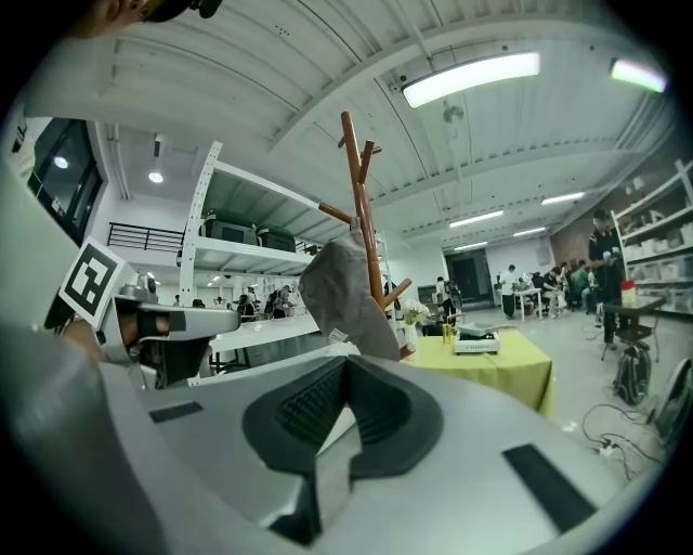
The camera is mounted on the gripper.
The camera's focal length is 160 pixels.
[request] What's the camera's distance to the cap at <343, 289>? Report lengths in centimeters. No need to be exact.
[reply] 24
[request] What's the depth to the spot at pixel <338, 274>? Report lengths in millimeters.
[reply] 254
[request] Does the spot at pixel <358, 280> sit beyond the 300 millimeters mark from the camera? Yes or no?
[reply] no
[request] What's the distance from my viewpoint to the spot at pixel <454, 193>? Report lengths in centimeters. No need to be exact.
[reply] 248
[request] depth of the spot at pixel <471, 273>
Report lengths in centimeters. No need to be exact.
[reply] 444
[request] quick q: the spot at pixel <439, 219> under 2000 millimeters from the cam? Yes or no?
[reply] no
